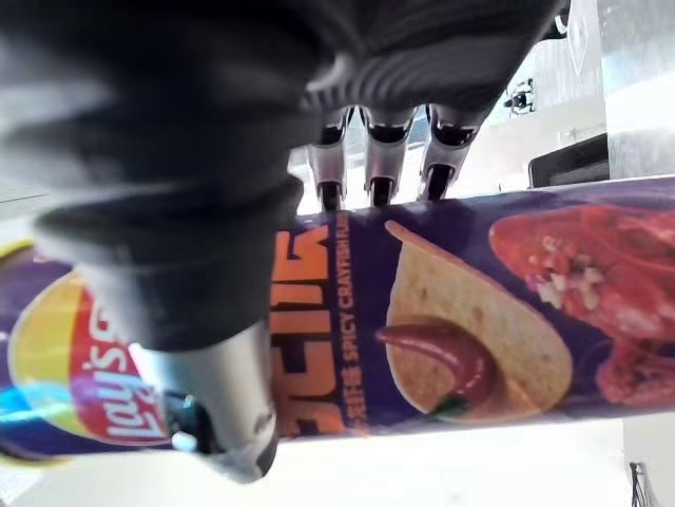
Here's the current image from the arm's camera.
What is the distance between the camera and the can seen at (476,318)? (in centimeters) 8.6 centimeters
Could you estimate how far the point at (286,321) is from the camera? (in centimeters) 9.0 centimeters
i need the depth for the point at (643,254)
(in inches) 3.3 inches
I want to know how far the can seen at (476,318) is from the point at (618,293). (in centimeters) 3.7 centimeters
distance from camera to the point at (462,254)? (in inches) 3.6 inches
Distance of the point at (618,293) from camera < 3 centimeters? Nope
